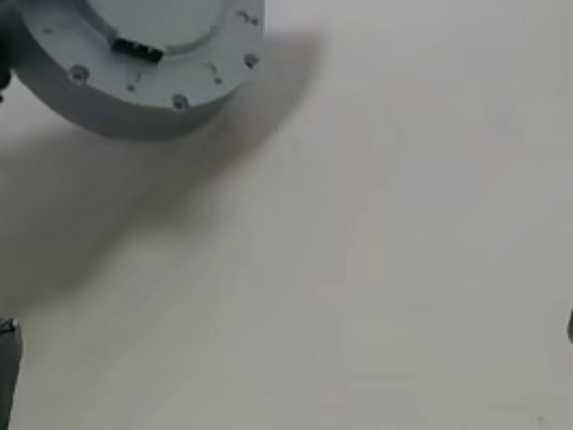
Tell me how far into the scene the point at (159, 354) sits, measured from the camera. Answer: 232 millimetres
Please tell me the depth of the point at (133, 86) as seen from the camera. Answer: 257 millimetres
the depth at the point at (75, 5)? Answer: 254 millimetres
